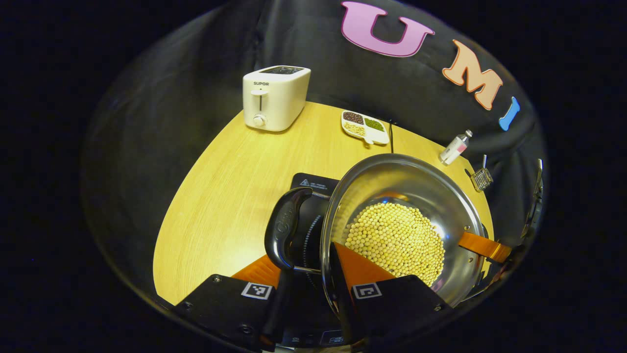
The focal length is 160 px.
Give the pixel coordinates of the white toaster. (x=275, y=97)
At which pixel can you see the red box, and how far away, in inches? no red box visible
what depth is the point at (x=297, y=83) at 11.9 inches
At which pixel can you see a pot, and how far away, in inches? (x=431, y=196), 8.0 inches
